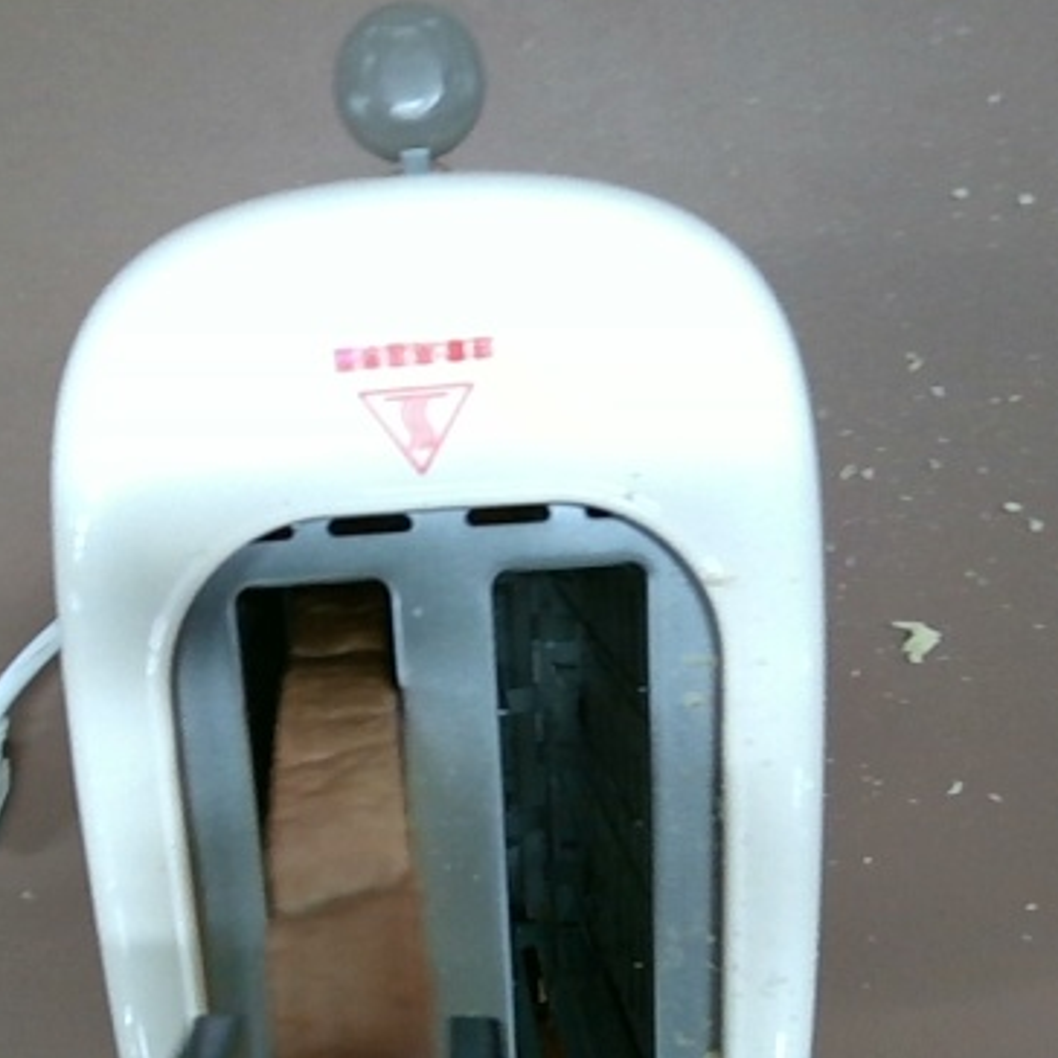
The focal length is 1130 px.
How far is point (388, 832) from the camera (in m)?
0.150
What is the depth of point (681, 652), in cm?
18.2
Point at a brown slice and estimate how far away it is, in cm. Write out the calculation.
Location: (350, 960)
Edge pixels: (267, 969), (427, 957)
Size in pixels = √((427 - 267)² + (969 - 957)²) = 160 px
True size ≈ 1.9 cm
Depth = focal length × true size / size in pixels = 1130 × 1.9 / 160 = 13.4 cm
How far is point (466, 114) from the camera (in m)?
0.182
